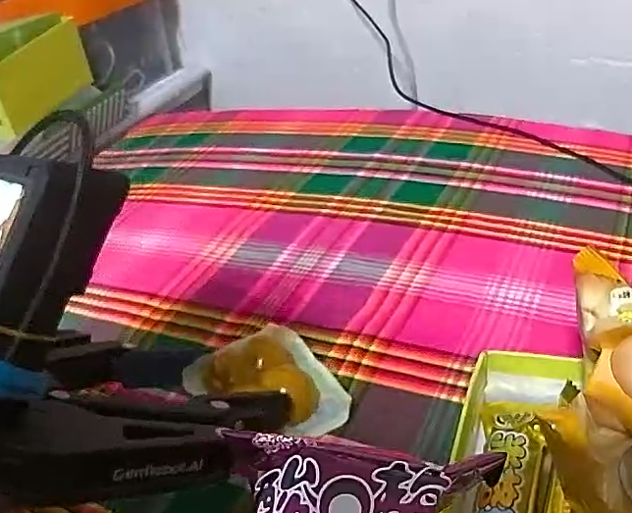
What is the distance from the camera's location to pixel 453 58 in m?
0.75

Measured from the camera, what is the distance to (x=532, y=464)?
206 mm

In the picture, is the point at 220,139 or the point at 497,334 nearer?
the point at 497,334

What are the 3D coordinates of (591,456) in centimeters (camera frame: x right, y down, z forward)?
(7.9, 5.5, 15.3)

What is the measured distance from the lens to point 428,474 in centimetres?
10.4

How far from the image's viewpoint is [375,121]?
0.58 m

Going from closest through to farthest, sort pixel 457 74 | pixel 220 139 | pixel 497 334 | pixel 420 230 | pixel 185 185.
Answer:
pixel 497 334, pixel 420 230, pixel 185 185, pixel 220 139, pixel 457 74

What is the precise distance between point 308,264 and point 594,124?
1.629 feet

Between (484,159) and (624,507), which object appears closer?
(624,507)

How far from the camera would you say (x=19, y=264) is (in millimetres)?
156

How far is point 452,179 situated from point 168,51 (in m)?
0.64

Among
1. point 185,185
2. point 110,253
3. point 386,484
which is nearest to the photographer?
point 386,484

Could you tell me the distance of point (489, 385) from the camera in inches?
9.63

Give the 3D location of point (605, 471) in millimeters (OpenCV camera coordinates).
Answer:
(84, 59, 151)

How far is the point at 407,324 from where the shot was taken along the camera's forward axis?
323mm

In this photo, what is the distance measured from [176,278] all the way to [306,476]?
1.019ft

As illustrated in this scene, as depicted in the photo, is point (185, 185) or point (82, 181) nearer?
point (82, 181)

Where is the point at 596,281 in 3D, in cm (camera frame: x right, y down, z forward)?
(9.8, 0.5, 19.7)

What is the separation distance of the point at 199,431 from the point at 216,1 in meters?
0.82

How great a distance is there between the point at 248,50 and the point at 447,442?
0.77m

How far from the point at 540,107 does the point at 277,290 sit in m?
0.51

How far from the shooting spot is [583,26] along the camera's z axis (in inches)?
25.09

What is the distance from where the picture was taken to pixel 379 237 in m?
0.40
